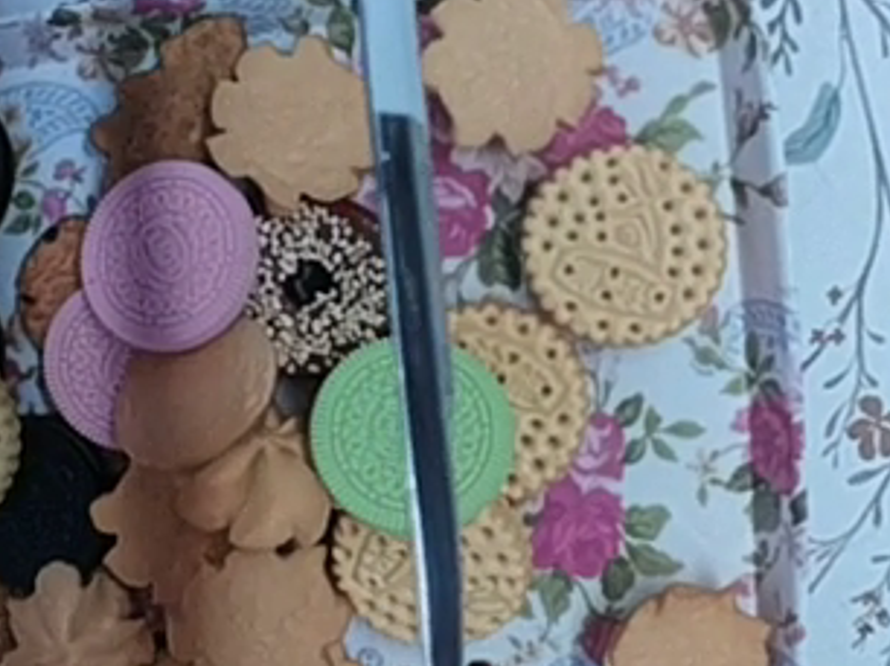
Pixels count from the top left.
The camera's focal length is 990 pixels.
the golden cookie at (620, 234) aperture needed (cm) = 5
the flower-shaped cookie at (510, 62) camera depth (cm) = 23
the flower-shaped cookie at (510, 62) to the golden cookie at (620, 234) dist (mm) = 47
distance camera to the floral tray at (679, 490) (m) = 0.23
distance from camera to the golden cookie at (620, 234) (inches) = 9
